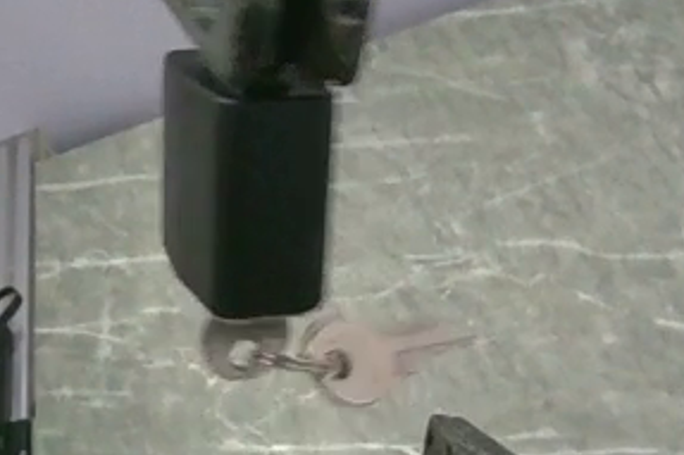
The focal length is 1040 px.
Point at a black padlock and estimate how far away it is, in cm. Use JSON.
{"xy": [246, 206], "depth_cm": 13.7}
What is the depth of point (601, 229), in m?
0.597
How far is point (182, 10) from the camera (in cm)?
13.5
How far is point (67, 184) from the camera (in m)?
0.790
